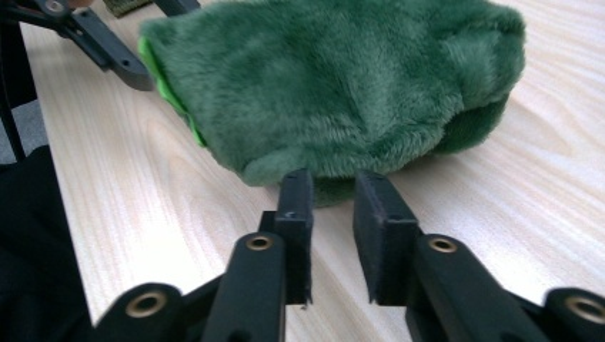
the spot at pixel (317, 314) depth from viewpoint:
13.6cm
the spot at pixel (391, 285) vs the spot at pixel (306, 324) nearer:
the spot at pixel (391, 285)
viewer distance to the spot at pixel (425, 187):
15.9cm
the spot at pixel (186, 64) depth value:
13.1cm
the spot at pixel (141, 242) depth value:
16.9cm
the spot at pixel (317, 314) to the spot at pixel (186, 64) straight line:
12.2cm
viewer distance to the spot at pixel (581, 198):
14.4cm
